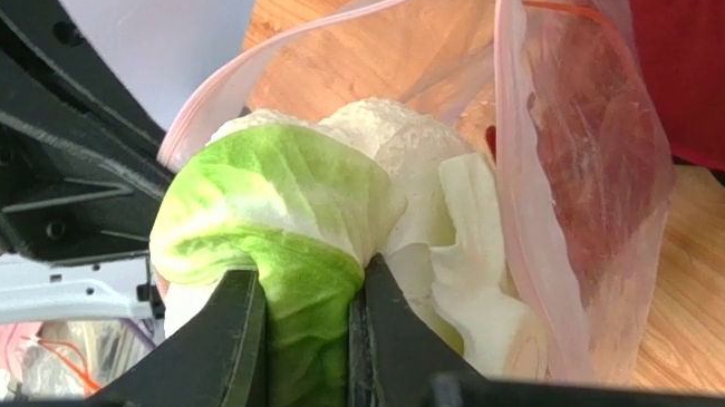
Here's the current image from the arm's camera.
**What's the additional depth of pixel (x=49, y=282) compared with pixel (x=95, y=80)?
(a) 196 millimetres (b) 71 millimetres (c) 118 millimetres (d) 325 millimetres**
(d)

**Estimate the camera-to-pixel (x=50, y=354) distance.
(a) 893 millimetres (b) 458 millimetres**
(a)

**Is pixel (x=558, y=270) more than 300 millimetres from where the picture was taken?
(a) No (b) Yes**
(a)

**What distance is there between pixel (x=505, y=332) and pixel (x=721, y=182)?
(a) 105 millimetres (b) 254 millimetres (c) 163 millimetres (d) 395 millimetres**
(b)

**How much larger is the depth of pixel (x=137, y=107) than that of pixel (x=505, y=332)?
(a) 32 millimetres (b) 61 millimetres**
(b)

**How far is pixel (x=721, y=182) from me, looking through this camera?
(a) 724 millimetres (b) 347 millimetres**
(b)

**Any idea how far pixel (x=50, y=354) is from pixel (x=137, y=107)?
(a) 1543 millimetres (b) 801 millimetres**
(b)

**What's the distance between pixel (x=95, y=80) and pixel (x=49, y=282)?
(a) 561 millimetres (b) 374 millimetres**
(b)

